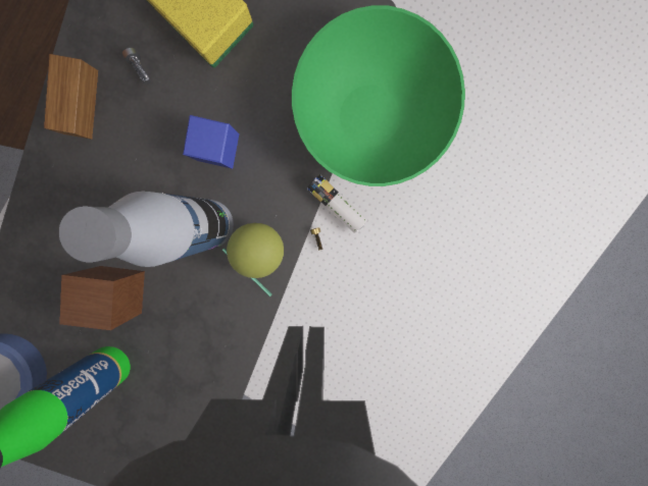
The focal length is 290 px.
Q: When you look at this photo, can you tell me which of the two, the bolt at x=317, y=237 or the bottle at x=146, y=228, is positioned farther away from the camera that took it?
A: The bolt.
Q: Can you tell how far the cube at x=101, y=297 is from the camera (centimetres)? A rough figure will do.
A: 28 cm.
Q: Find the distance between the block at x=210, y=142 and the camera. Give it in centimetres. A rough figure will do.
A: 28 cm.
Q: Could you estimate how far the battery at x=337, y=204 is from the camera (centimetres)? A rough figure will do.
A: 30 cm.
Q: hey which is further back, the bowl at x=378, y=96 or point x=568, y=380
A: Point x=568, y=380.
Q: Find the distance between point x=196, y=17 and the camera. Give it in centimetres. A rough figure will do.
A: 27 cm.
Q: Could you check if the ball at x=255, y=250 is closer to the camera than 50 cm? (yes/no)
A: Yes.
Q: Can you tell how far point x=616, y=23 is from the camera (centimetres)? A rough figure will do.
A: 31 cm.
